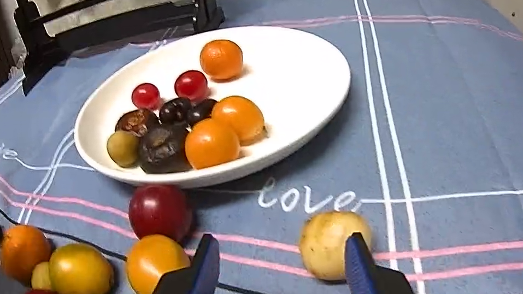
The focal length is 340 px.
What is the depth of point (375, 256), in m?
0.18
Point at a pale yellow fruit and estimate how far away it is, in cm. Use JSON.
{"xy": [327, 233], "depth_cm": 16.0}
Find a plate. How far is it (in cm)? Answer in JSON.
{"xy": [296, 75], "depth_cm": 31.9}
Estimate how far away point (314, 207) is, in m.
0.21
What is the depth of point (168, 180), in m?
0.20
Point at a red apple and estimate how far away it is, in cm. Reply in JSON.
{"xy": [157, 209], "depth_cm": 18.4}
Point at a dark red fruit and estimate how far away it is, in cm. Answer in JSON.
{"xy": [190, 85], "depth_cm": 30.1}
